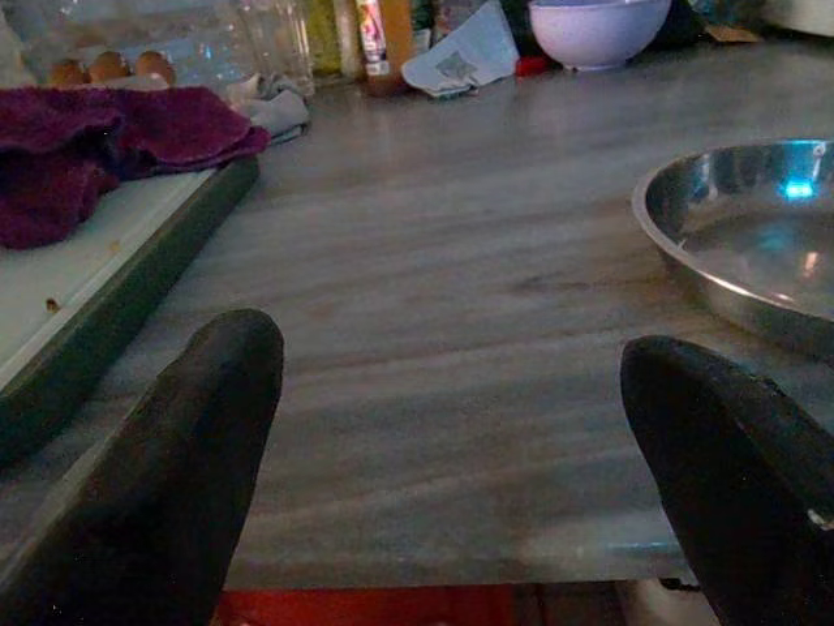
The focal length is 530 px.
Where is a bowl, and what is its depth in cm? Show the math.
Position in the image: (583, 33)
Endpoints: (534, 35), (656, 35)
Apparent span = 656 - 534 = 122 px
Real span ≈ 11.5 cm
Distance = focal length × real span / apparent span = 530 × 11.5 / 122 = 50.0 cm
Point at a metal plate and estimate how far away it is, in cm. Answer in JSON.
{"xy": [736, 218], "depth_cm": 22.5}
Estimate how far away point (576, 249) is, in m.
0.240
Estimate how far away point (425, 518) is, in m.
0.137
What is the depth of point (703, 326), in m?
0.185
